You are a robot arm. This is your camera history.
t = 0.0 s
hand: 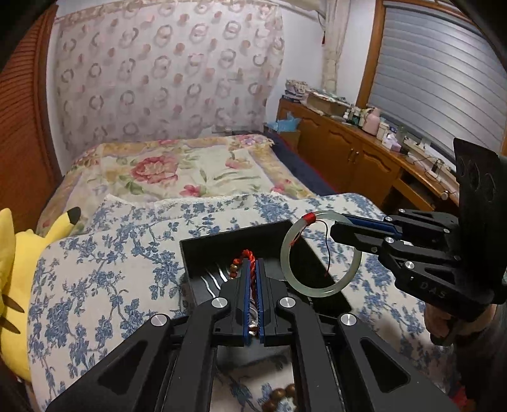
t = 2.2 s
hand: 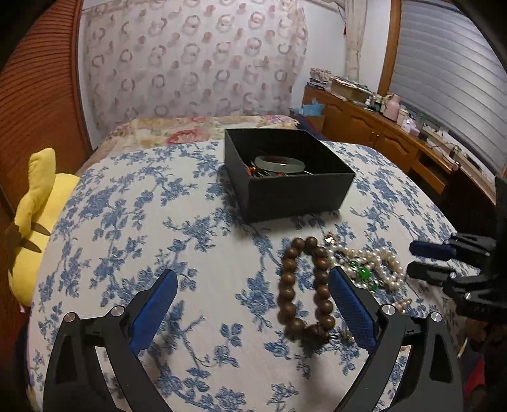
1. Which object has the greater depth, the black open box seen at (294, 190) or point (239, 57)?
Point (239, 57).
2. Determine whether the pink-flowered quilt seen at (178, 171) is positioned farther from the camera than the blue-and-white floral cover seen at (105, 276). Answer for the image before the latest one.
Yes.
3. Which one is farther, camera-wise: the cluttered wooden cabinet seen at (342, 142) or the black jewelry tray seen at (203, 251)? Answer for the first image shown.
The cluttered wooden cabinet.
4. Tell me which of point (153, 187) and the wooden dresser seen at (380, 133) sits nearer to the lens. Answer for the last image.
Point (153, 187).
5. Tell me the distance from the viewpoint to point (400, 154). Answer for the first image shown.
109.5 centimeters.
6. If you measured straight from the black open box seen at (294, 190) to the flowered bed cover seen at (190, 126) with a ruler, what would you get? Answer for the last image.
117.4 centimeters.
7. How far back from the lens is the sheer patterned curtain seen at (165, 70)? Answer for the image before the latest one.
126.0 centimeters.
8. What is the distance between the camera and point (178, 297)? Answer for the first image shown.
19.2 centimeters.
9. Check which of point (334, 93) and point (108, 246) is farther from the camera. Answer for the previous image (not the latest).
Point (334, 93).
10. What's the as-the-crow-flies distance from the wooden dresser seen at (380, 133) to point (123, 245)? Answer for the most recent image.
164.3 centimeters.
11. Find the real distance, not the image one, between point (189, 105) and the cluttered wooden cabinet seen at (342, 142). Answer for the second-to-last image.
144.2 centimeters.
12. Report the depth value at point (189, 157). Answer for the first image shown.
102.6 centimeters.
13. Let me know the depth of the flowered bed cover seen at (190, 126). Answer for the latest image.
112.1 centimeters.
